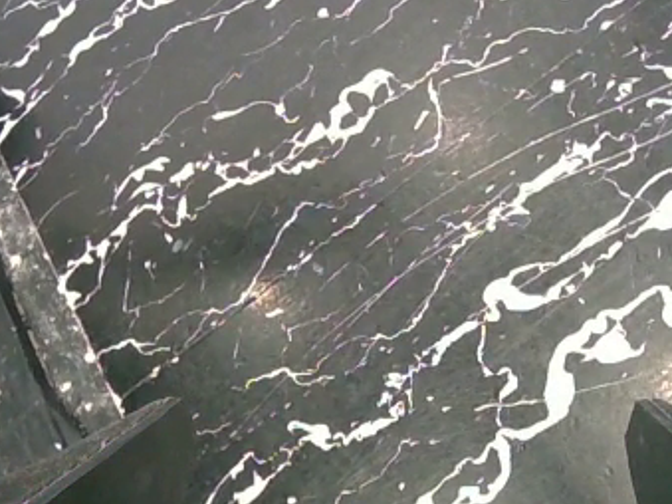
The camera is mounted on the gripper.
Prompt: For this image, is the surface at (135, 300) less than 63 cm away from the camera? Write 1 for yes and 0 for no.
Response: 1

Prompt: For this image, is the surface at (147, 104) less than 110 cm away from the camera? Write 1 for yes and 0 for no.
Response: 1

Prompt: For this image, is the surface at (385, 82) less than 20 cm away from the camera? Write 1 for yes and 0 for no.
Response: 0

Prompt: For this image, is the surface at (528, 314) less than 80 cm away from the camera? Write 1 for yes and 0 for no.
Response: 1

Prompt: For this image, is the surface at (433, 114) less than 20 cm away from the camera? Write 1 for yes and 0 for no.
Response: 0

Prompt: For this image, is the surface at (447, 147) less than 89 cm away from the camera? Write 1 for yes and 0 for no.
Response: 1

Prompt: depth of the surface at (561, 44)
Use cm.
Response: That's 35.8 cm.

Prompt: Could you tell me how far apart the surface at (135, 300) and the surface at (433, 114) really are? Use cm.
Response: Estimated: 17.4 cm.

